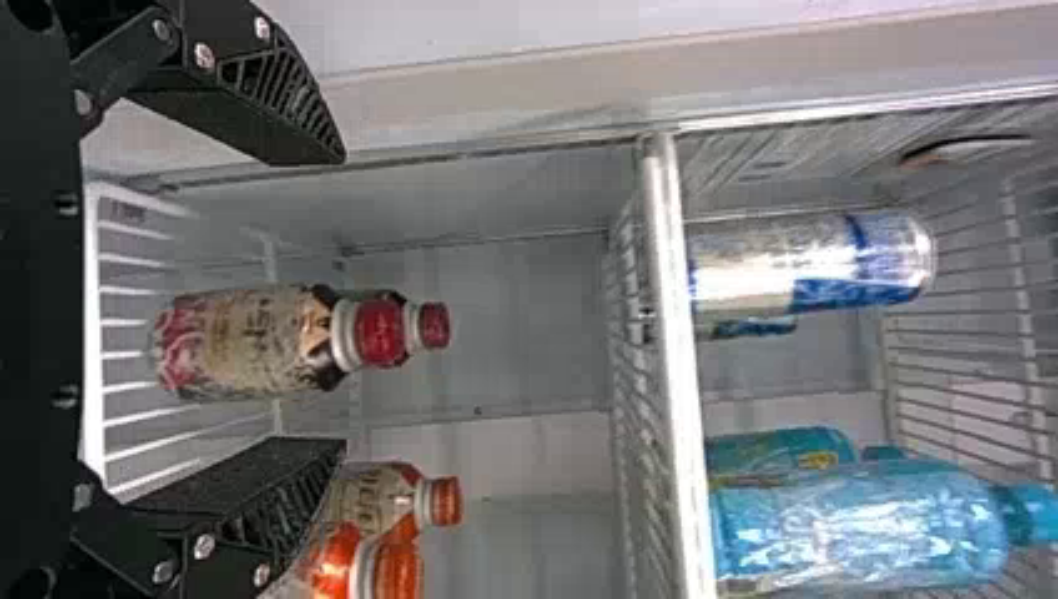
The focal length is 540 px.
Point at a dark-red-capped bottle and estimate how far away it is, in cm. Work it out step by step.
Location: (243, 343)
Opposite edges: (150, 353), (403, 330)
Size in pixels = √((403 − 150)² + (353 − 330)²) = 254 px
Physical size ≈ 13.6 cm
Distance from the camera = focal length × physical size ÷ size in pixels = 540 × 13.6 ÷ 254 = 28.9 cm
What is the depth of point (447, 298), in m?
0.59
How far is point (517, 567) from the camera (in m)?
0.57
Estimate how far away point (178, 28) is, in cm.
10.8
